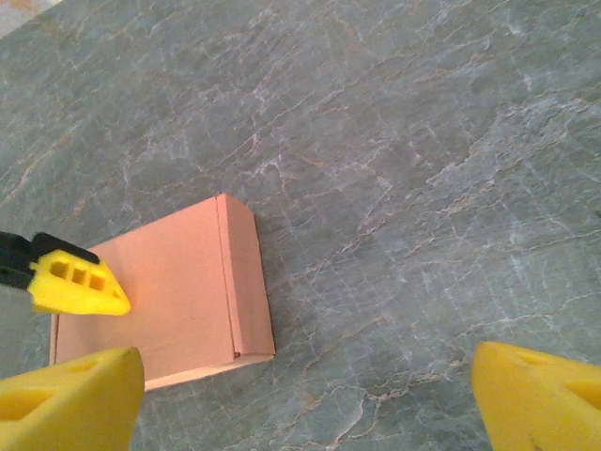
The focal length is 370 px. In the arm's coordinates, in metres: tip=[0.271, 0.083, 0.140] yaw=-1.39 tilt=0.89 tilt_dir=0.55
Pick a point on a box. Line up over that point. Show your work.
Box: pixel (189, 272)
Where the gripper would land: (398, 358)
Gap right in the picture ≈ -0.113 m
Gap up in the picture ≈ 0.049 m
Picture right, in the arm's axes = (cos(yaw), sin(yaw)) = (cos(-1.39), sin(-1.39)) = (0.180, -0.984)
Picture up, in the arm's axes = (-sin(yaw), cos(yaw)) = (0.984, 0.180)
Move = gap right · picture right + gap up · picture up = -0.113 · (0.180, -0.984) + 0.049 · (0.984, 0.180) = (0.028, 0.120) m
Goal = tip + move = (0.271, 0.083) + (0.028, 0.120) = (0.299, 0.203) m
Distance to move = √(0.028² + 0.120²) = 0.123 m
Lined up already (within 0.02 m)? 0.123 ≥ 0.02, so no
